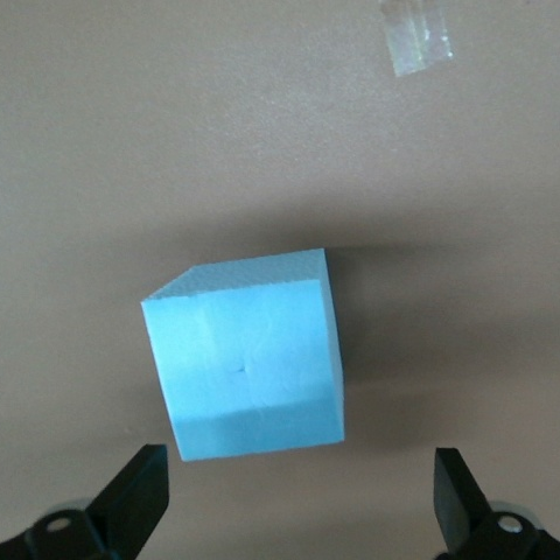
The distance from the fingertips to the sky-blue block seen at x=243, y=335 is 5.0 centimetres.
